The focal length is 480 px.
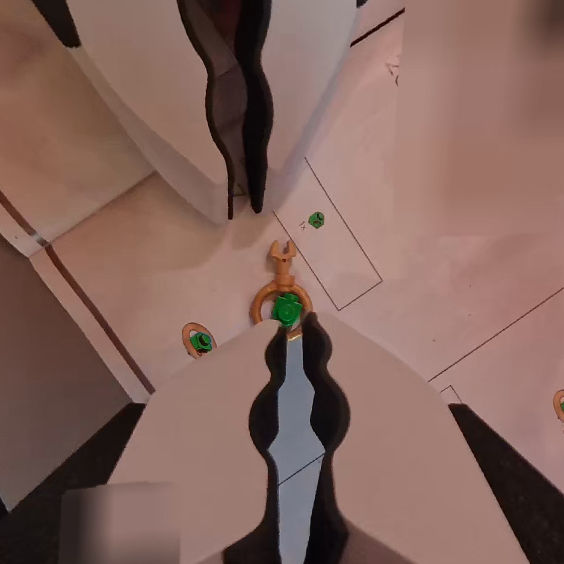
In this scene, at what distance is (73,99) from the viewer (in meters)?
0.158

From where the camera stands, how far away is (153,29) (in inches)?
4.32

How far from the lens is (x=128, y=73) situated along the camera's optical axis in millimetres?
112

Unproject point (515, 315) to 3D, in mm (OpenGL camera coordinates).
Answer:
(77, -13, -156)

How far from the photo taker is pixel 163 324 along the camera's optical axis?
0.500 ft

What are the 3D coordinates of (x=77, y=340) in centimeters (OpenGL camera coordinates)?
(-6.2, -2.0, -15.1)

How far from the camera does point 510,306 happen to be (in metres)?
0.156

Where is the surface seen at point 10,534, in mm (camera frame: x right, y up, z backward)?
(-39, -37, -66)

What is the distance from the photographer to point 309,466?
0.486 ft

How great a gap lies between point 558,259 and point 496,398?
0.050 metres

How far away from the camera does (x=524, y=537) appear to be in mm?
63

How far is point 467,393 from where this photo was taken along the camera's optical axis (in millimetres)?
152

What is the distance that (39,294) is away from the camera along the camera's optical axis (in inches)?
6.01
